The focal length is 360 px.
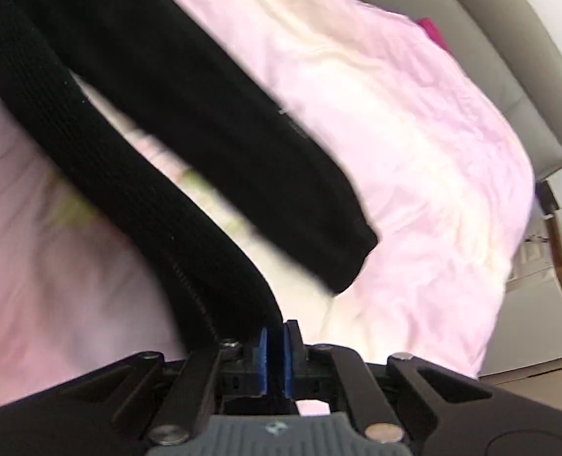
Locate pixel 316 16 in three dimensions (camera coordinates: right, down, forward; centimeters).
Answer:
(7.2, -42.9, 65.1)

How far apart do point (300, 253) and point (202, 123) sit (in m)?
0.179

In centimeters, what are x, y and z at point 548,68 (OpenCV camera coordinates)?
(92.7, -56.6, 92.6)

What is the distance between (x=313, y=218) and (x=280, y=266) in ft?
0.229

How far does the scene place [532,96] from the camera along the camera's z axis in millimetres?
996

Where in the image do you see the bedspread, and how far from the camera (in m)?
(404, 132), 0.681 m

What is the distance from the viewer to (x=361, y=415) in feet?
0.202

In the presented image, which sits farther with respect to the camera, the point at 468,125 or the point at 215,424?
the point at 468,125

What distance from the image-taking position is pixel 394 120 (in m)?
0.677

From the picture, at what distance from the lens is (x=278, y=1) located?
2.067 ft

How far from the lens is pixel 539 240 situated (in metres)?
1.215

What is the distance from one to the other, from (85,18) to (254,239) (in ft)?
1.090

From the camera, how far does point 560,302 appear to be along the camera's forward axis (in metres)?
1.061

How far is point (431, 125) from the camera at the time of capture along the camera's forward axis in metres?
0.757

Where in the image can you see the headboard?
(502,34)

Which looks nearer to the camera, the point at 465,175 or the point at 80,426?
the point at 80,426

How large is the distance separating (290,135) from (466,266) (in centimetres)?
43.9

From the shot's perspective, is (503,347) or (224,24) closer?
(224,24)

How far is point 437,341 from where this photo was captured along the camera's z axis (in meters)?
0.488
